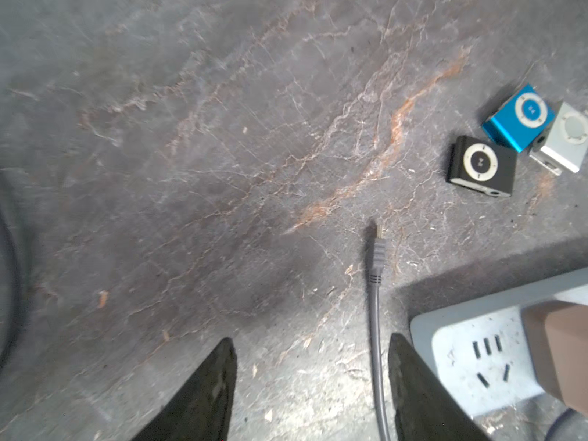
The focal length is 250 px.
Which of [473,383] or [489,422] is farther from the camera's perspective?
[489,422]

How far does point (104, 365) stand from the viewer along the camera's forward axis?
5.60 inches

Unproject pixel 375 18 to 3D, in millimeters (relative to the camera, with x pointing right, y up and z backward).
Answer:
(57, 132, -165)

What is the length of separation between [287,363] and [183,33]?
0.658 feet

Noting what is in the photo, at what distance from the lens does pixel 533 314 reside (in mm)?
121

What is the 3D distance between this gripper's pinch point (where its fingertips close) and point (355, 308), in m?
0.062

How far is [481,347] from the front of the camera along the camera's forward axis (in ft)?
0.408

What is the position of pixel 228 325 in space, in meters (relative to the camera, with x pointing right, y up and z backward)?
(-0.037, -0.057, -0.146)

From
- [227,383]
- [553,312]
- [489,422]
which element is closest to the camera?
[227,383]

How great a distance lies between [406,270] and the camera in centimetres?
15.3

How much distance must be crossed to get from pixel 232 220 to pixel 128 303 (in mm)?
71

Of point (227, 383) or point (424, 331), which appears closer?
point (227, 383)

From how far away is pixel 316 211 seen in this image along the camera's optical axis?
6.03 inches

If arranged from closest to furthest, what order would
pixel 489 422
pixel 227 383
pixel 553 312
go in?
pixel 227 383, pixel 553 312, pixel 489 422

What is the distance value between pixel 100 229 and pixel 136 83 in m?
0.084

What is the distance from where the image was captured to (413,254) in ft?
0.504

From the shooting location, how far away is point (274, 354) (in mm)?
146

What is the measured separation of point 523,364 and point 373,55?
0.631 ft

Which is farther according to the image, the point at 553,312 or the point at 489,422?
the point at 489,422

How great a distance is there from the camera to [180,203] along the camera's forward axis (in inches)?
5.92

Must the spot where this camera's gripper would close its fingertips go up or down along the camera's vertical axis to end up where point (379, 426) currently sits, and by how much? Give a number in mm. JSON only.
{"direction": "down", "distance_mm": 66}

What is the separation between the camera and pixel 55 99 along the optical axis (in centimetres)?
15.2

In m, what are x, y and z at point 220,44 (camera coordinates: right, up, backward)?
(-0.046, 0.106, -0.158)

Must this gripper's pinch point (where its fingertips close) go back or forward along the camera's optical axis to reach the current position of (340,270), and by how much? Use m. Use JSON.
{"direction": "forward", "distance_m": 0.055}

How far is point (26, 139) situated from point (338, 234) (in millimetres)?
187

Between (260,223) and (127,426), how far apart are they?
123 millimetres

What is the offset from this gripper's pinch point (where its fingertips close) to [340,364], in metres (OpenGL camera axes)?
(0.022, -0.032, -0.051)
